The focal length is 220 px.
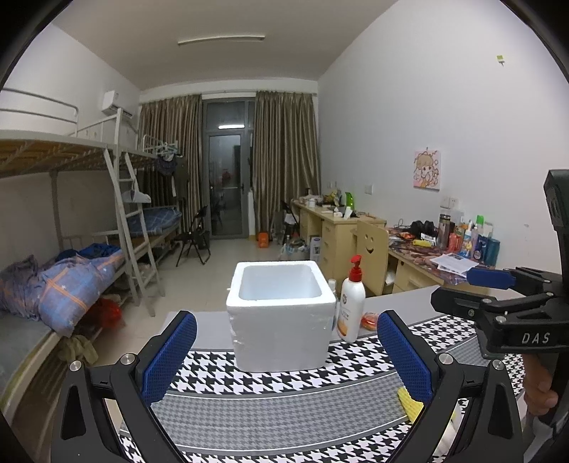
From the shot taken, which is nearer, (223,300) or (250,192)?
(223,300)

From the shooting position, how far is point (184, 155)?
128.39 inches

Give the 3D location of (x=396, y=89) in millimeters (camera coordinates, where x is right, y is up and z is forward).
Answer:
(1037, 1487, 1470)

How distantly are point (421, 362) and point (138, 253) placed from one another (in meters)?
2.297

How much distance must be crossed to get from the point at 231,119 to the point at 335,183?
223.8 centimetres

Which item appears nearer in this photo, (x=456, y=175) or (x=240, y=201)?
(x=456, y=175)

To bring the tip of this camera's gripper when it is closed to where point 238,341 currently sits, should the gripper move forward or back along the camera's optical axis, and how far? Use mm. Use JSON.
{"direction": "forward", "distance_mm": 209}

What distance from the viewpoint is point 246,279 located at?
18.04 inches

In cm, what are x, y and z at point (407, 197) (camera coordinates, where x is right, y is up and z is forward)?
(105.2, 43.4, 166.4)

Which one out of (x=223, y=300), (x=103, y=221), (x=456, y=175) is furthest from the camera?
(x=103, y=221)

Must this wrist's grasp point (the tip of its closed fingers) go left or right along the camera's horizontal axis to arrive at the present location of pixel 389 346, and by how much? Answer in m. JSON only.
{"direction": "right", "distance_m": 0.051}

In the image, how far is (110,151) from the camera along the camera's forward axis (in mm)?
1263

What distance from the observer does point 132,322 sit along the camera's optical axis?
1490 millimetres

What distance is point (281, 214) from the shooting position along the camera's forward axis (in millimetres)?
3510

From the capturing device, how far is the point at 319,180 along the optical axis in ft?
12.594

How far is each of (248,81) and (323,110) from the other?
1.491m

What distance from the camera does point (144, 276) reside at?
6.149ft

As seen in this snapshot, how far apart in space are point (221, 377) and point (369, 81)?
9.244ft

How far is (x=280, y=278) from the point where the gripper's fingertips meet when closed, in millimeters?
355

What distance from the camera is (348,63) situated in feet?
7.046

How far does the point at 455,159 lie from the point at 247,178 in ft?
10.934

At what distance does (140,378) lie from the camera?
5.6cm

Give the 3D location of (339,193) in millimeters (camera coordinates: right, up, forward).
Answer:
(755, 765, 2967)

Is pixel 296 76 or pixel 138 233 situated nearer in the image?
pixel 138 233

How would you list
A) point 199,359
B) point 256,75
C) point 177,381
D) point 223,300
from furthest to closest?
point 256,75 → point 223,300 → point 199,359 → point 177,381

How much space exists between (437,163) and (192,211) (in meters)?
3.612

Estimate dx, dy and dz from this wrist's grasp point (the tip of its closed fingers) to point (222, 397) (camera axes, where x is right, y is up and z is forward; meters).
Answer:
(-0.111, -0.225, 0.175)
